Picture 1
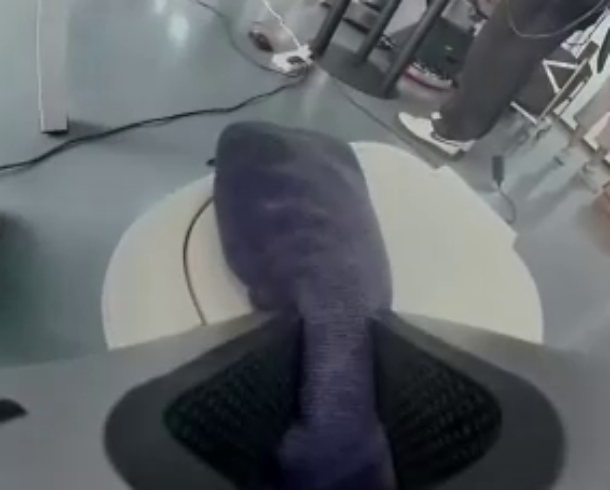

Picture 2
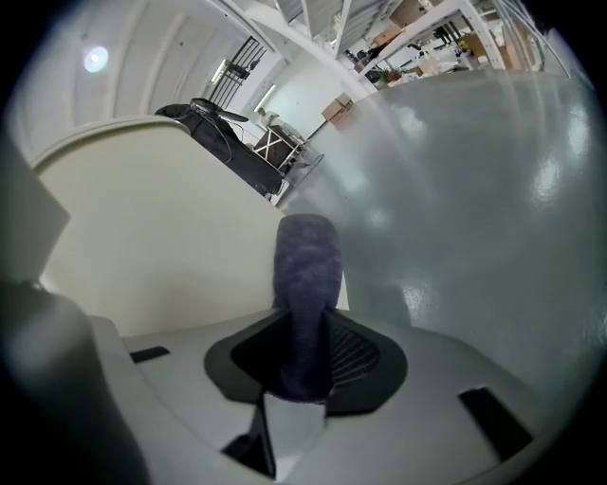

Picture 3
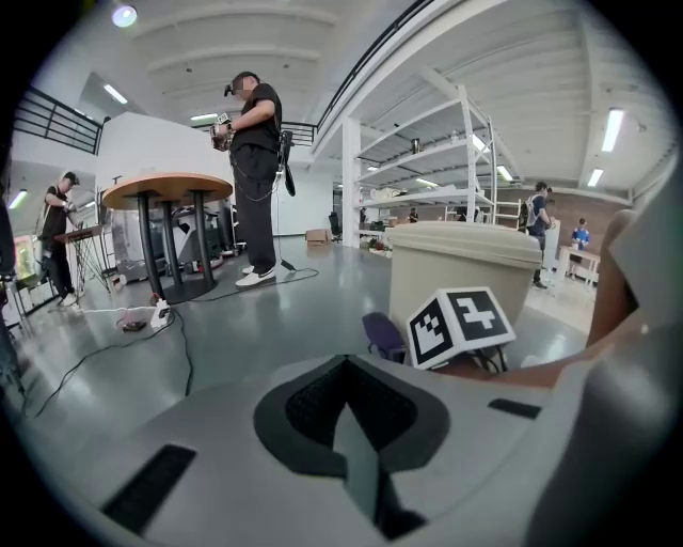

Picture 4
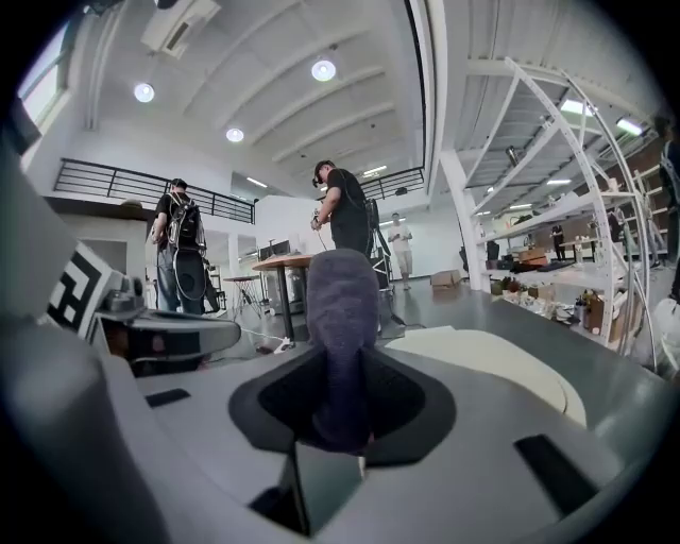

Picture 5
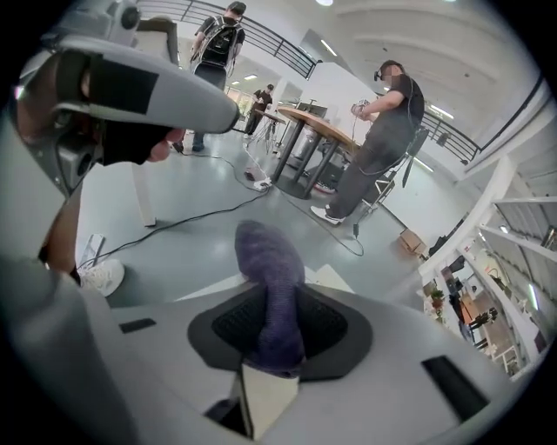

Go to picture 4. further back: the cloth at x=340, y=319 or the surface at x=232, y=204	the surface at x=232, y=204
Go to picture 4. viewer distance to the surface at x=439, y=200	421.0 cm
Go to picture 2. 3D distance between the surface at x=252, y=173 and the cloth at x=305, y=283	123.0 cm
